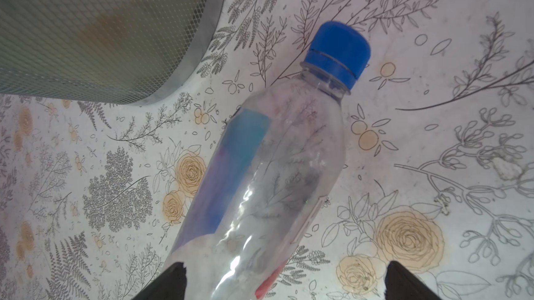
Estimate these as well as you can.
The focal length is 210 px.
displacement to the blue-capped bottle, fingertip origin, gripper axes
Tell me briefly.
Looks like 0.6 centimetres to the left, 4.0 centimetres up and 2.3 centimetres forward.
